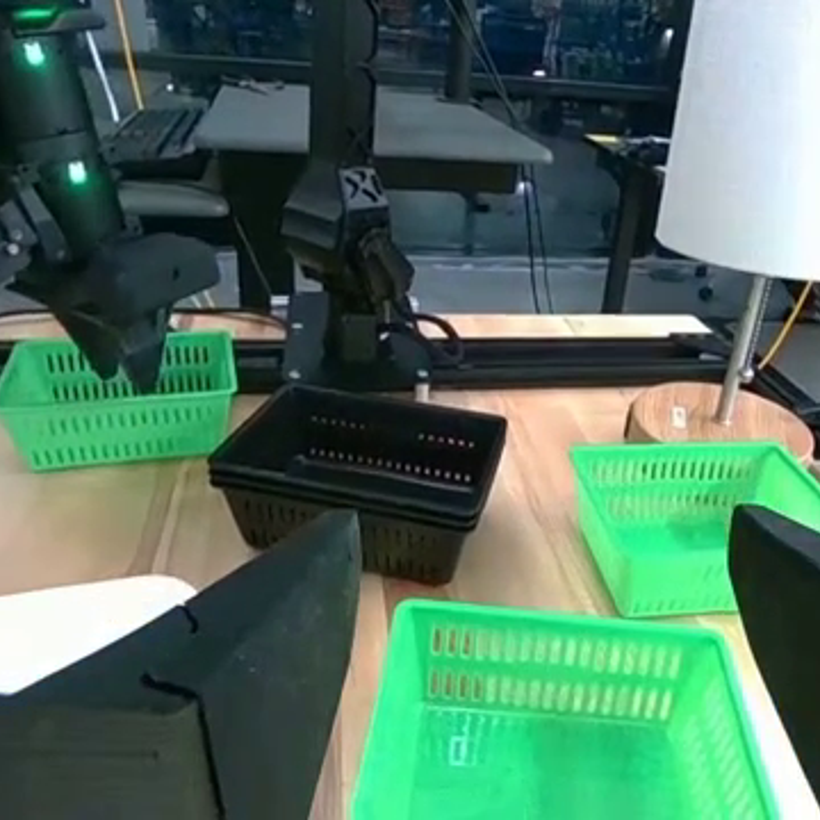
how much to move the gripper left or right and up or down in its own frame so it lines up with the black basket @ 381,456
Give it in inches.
3.3 to the left and 5.9 down

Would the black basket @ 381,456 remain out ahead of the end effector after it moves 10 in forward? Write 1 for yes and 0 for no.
1

